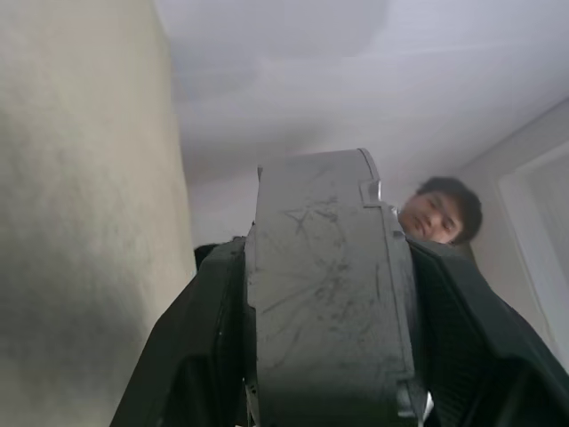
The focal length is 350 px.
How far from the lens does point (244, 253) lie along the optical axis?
8.4 cm

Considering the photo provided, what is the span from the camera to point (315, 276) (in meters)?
0.073

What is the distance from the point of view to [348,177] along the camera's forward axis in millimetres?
93

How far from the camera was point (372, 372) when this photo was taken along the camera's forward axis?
0.207 feet

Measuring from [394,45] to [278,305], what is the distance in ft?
2.834

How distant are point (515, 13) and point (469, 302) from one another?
0.980 metres

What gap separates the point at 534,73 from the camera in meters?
0.933

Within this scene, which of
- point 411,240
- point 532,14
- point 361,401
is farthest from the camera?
point 532,14

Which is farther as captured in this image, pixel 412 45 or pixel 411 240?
pixel 412 45

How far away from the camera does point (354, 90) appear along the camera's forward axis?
86.6cm

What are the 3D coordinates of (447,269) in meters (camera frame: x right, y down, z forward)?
(0.032, 0.010, 0.070)

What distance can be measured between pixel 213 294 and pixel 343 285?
0.026 meters

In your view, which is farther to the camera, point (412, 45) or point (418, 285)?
point (412, 45)

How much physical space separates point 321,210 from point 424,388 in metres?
0.043

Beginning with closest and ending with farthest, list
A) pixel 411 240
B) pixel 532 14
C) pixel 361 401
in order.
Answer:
pixel 361 401
pixel 411 240
pixel 532 14

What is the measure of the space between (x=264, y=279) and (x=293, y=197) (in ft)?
0.083

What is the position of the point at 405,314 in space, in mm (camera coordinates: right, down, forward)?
(23, 19, 68)

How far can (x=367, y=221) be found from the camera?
8.1cm

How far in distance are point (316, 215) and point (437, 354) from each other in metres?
0.039

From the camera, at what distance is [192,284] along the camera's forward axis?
73mm

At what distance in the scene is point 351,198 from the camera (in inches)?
3.40

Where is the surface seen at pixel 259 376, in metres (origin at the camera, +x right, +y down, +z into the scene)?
(-0.005, 0.030, 0.065)
